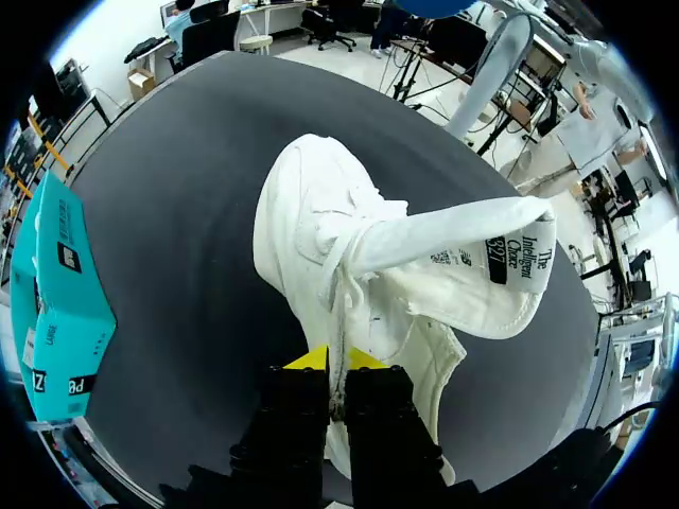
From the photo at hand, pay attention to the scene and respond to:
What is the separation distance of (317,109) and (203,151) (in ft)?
0.742

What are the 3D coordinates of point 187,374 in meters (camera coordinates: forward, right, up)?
(0.205, -0.187, -0.143)

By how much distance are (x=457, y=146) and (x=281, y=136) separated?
349 mm

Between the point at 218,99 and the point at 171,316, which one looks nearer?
the point at 171,316

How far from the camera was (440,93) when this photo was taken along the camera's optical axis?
5.735ft

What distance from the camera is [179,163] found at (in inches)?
11.61

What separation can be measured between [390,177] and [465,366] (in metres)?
0.298

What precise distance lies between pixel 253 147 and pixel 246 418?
0.389 meters

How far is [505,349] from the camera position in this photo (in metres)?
0.259

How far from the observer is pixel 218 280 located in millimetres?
248

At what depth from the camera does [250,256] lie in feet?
0.860

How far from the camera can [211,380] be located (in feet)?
0.687

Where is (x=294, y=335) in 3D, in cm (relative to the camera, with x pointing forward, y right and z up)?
(24.0, -4.9, -8.5)

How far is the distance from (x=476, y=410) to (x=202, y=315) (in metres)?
0.401

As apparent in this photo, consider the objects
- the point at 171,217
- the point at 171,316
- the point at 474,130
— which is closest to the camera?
the point at 171,316

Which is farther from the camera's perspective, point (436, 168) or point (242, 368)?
point (436, 168)

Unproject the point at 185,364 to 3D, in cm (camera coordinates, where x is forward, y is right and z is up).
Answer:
(20.9, -19.0, -13.0)

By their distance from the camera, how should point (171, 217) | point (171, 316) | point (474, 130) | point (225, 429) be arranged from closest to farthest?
point (225, 429) < point (171, 316) < point (171, 217) < point (474, 130)

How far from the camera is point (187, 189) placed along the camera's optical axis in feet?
0.922

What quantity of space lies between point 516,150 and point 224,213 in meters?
2.801

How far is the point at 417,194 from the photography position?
12.52 inches

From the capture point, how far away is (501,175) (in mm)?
376

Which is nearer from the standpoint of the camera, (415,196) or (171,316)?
(171,316)
